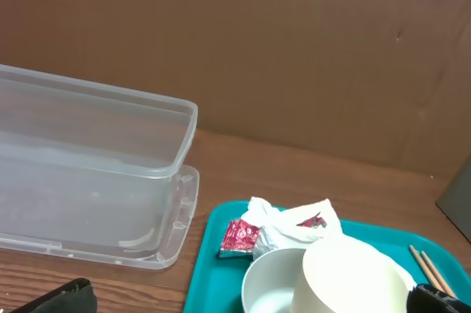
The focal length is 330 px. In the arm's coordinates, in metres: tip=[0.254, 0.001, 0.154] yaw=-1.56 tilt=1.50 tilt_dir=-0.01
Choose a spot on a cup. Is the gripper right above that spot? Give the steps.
Cup: pixel (347, 300)
Going straight down, the gripper lands: below the image
Gap right in the image ≈ 0.077 m
Gap up in the image ≈ 0.071 m
Image right, in the arm's axes = (cos(yaw), sin(yaw)) = (cos(-1.56), sin(-1.56)) = (0.011, -1.000)
Image up, in the arm's axes = (-sin(yaw), cos(yaw)) = (1.000, 0.011)
Move = gap right * image right + gap up * image up = 0.077 * (0.011, -1.000) + 0.071 * (1.000, 0.011) = (0.072, -0.076) m
Goal = tip + move = (0.254, 0.001) + (0.072, -0.076) = (0.326, -0.075) m
Length of the move = sqrt(0.072^2 + (-0.076)^2) = 0.105 m
Lined up (within 0.02 m)? 0.105 >= 0.02, so no
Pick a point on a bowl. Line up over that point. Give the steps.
Bowl: pixel (272, 311)
Going straight down, the gripper lands: below the image
Gap right in the image ≈ 0.053 m
Gap up in the image ≈ 0.123 m
Image right, in the arm's axes = (cos(yaw), sin(yaw)) = (cos(-1.56), sin(-1.56)) = (0.011, -1.000)
Image up, in the arm's axes = (-sin(yaw), cos(yaw)) = (1.000, 0.011)
Move = gap right * image right + gap up * image up = 0.053 * (0.011, -1.000) + 0.123 * (1.000, 0.011) = (0.124, -0.052) m
Goal = tip + move = (0.254, 0.001) + (0.124, -0.052) = (0.378, -0.051) m
Length of the move = sqrt(0.124^2 + (-0.052)^2) = 0.134 m
Already lined up (within 0.02 m)? 0.134 >= 0.02, so no
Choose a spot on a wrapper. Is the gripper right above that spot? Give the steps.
Wrapper: pixel (239, 236)
Going straight down, the gripper lands: below the image
Gap right in the image ≈ 0.017 m
Gap up in the image ≈ 0.191 m
Image right, in the arm's axes = (cos(yaw), sin(yaw)) = (cos(-1.56), sin(-1.56)) = (0.011, -1.000)
Image up, in the arm's axes = (-sin(yaw), cos(yaw)) = (1.000, 0.011)
Move = gap right * image right + gap up * image up = 0.017 * (0.011, -1.000) + 0.191 * (1.000, 0.011) = (0.191, -0.015) m
Goal = tip + move = (0.254, 0.001) + (0.191, -0.015) = (0.445, -0.014) m
Length of the move = sqrt(0.191^2 + (-0.015)^2) = 0.192 m
Lined up (within 0.02 m)? 0.192 >= 0.02, so no
